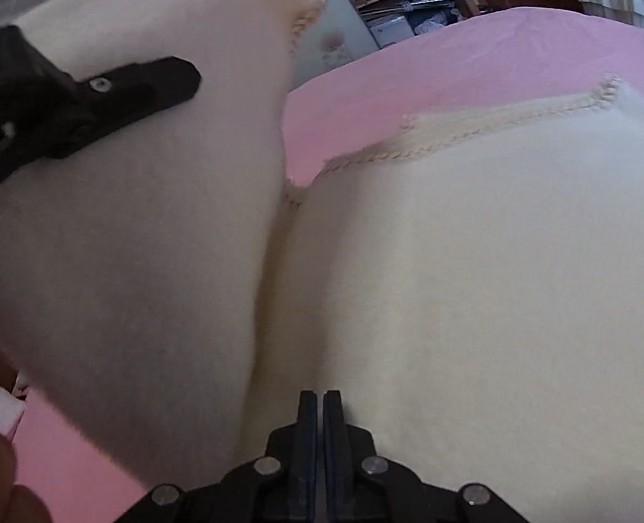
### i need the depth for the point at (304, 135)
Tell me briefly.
Looks like 54.8 centimetres.

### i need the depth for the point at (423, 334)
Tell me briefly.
Looks like 13.4 centimetres.

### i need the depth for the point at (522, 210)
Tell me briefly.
Looks like 15.2 centimetres.

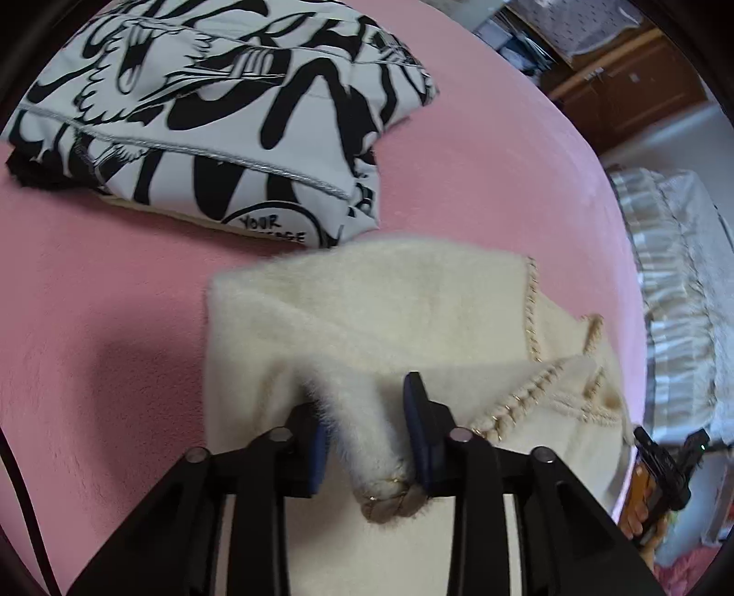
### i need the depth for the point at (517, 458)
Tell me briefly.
Looks like 6.7 centimetres.

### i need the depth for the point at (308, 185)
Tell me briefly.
Looks like 11.0 centimetres.

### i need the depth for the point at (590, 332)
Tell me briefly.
Looks like 27.6 centimetres.

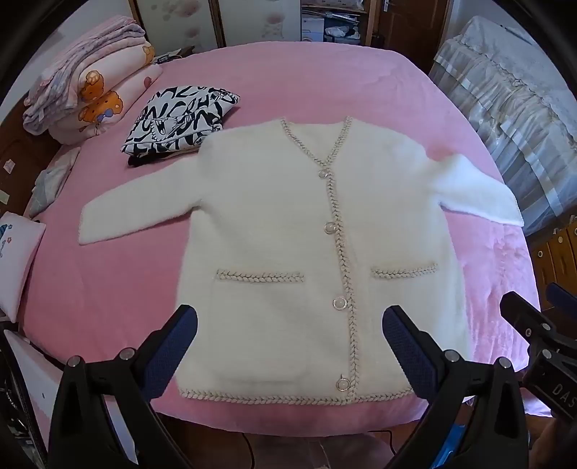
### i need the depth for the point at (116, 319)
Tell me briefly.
Looks like 33.8 centimetres.

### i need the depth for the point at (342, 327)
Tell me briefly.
Looks like 32.8 centimetres.

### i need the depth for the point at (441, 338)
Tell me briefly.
Looks like 30.3 centimetres.

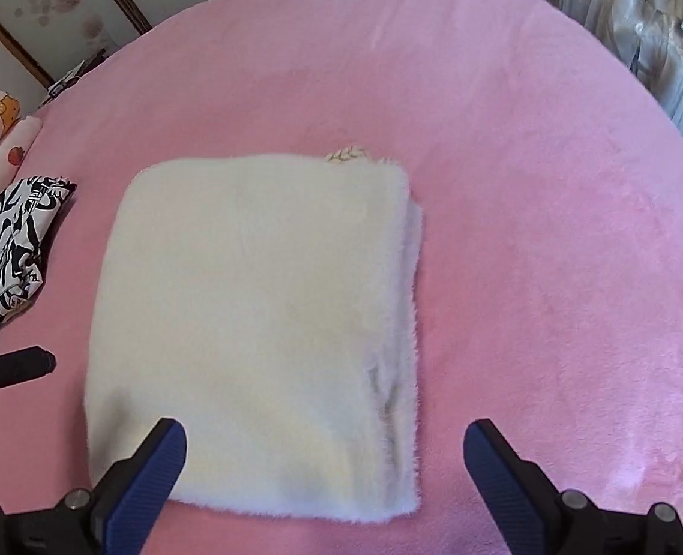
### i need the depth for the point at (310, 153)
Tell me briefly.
Looks like 37.2 centimetres.

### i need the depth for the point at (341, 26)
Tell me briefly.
Looks like 51.7 centimetres.

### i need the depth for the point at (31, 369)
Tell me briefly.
Looks like 15.3 centimetres.

